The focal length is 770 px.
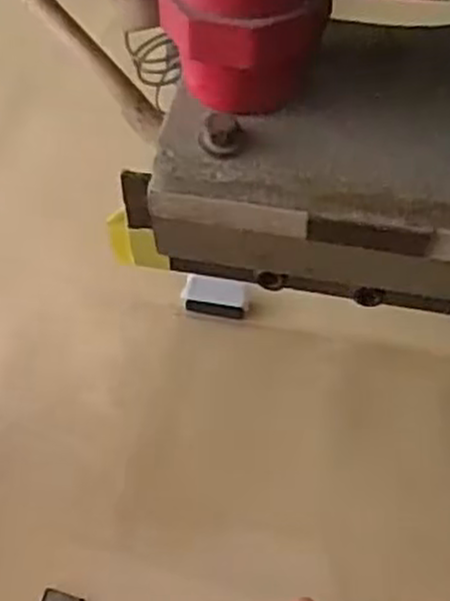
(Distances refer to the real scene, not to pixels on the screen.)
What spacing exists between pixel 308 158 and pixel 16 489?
0.494 ft

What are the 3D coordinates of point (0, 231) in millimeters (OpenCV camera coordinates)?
(-100, -30, 344)

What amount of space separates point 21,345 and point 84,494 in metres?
0.07

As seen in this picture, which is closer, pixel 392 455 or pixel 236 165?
pixel 236 165

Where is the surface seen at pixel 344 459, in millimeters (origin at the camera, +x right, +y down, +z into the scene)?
(41, 55, 264)

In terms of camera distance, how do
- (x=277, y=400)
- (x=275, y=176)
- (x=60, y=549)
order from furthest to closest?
(x=277, y=400), (x=60, y=549), (x=275, y=176)

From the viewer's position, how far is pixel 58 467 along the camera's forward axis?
265 millimetres

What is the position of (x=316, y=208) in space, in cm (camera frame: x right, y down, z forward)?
(2.2, -2.2, 19.0)

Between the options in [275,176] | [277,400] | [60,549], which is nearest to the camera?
[275,176]

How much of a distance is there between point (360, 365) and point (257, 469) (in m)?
0.06

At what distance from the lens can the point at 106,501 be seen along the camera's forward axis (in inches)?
10.16

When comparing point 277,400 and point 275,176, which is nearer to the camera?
point 275,176

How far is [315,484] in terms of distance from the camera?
26.0cm

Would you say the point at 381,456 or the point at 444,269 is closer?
the point at 444,269

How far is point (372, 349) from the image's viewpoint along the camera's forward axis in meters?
0.29

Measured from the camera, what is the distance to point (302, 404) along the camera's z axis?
277 millimetres

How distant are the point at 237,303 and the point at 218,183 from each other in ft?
0.37

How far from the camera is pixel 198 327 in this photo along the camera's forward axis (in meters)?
0.30

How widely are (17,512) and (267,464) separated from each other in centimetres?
8.6

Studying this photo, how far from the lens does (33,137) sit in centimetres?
37.4

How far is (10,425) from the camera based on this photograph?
273mm

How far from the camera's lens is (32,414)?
27.8 centimetres

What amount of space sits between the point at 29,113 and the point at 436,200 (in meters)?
0.26
